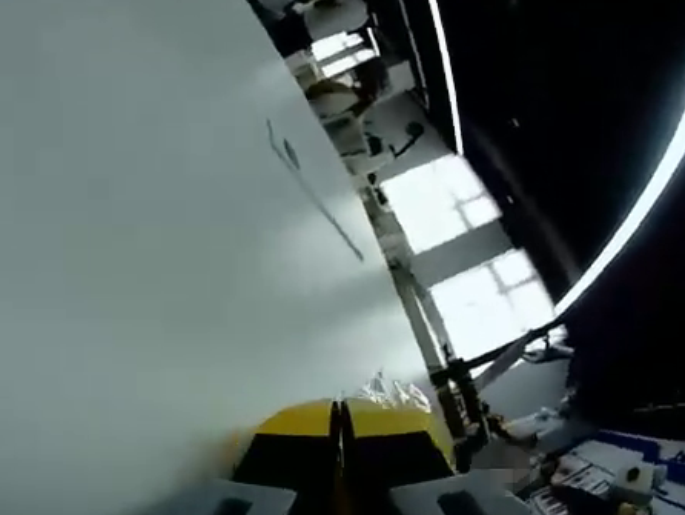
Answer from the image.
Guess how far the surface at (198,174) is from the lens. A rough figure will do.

Somewhere near 6 in.

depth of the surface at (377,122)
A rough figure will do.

The camera is 259 in from the surface at (377,122).

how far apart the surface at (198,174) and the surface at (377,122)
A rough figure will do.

280 in or so.

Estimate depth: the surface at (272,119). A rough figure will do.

About 14 in.

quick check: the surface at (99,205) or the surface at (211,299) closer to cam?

Should be the surface at (99,205).

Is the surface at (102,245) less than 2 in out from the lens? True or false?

False.

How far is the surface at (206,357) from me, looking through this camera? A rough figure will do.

The camera is 4 in from the surface at (206,357).

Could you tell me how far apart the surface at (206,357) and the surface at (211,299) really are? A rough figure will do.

They're about 1 in apart.

